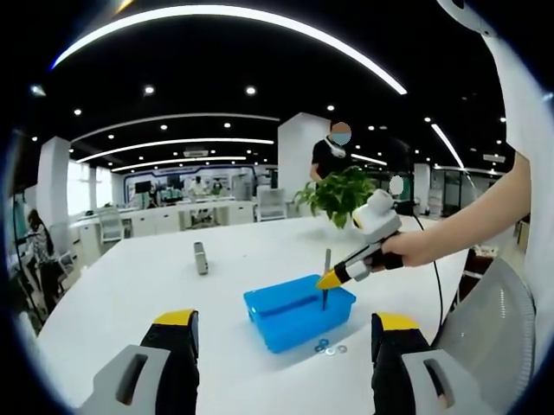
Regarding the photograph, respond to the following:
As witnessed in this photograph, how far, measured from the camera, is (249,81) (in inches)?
84.98

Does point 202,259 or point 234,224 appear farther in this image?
point 234,224

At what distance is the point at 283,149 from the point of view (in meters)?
3.769

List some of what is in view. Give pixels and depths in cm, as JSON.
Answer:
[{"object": "container", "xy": [290, 316], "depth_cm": 31.2}]

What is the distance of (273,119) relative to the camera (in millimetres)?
3676

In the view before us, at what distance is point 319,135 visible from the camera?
324.3cm

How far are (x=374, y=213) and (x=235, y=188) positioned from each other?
346.0cm

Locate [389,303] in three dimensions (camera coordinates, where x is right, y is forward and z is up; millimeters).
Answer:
(219, 324, -168)

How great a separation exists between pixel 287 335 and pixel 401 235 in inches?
8.95

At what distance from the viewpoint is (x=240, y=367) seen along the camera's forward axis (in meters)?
0.193

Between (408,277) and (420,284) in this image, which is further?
(408,277)

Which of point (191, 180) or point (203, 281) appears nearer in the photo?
point (203, 281)

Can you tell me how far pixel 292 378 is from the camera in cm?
17.9

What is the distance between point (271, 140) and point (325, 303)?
5183 mm

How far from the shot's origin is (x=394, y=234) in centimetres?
26.0

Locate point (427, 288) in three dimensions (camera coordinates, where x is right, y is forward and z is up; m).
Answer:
(0.358, 0.351, -0.161)

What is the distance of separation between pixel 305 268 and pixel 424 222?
1269 mm

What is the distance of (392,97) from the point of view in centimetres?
214.5
